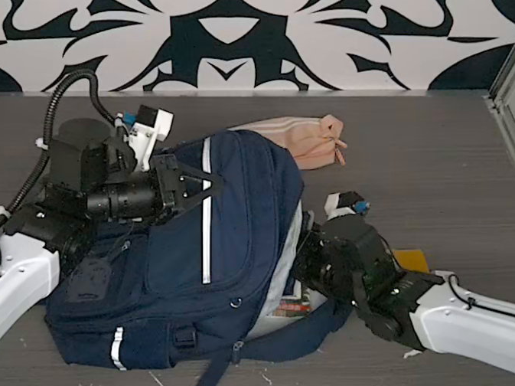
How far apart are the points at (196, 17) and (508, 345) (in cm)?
83.0
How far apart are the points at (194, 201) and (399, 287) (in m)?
0.27
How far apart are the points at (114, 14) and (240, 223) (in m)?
0.57
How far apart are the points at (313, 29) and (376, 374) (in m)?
0.66
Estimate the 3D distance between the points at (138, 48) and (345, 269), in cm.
69.0
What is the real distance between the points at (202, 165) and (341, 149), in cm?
44.6
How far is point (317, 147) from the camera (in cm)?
112.7
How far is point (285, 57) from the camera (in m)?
1.24
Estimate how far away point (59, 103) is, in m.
0.61
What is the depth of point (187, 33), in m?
1.18
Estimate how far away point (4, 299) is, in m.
0.52
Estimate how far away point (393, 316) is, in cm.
64.9
